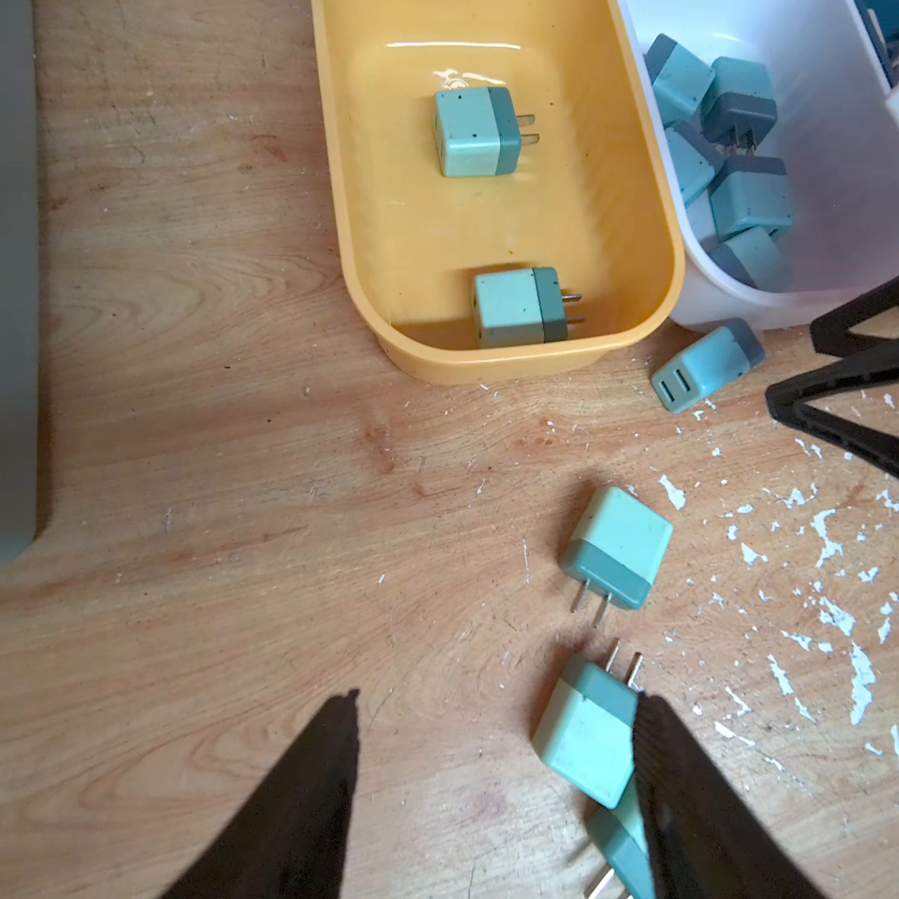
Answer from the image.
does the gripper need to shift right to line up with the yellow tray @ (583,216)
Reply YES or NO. YES
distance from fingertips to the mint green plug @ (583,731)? approx 155 mm
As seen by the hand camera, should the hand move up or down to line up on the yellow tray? Up from the camera's view.
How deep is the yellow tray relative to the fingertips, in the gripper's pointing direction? Approx. 279 mm.
